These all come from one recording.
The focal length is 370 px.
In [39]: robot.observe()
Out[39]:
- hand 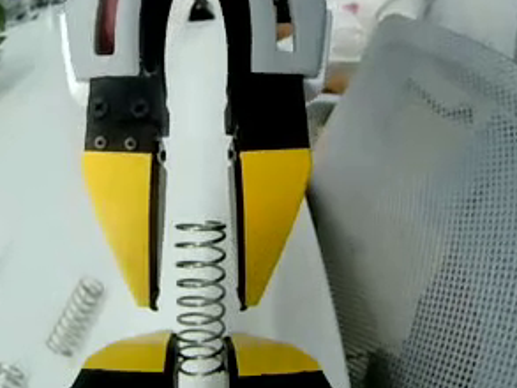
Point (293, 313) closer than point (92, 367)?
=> No
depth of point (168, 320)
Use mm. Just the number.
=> 206
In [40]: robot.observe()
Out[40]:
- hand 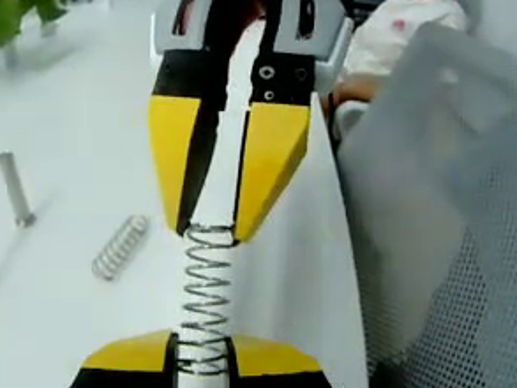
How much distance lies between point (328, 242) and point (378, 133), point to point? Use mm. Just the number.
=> 115
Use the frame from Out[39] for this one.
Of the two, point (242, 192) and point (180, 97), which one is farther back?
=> point (180, 97)
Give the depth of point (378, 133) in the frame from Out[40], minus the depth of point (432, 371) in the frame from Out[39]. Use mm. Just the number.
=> 139
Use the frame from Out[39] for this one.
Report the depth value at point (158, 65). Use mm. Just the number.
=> 107
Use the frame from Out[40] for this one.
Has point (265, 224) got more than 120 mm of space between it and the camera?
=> Yes
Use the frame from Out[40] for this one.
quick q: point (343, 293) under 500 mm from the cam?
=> Yes
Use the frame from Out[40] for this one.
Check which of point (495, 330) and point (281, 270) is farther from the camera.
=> point (281, 270)
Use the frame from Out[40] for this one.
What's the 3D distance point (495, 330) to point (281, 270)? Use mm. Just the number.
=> 141
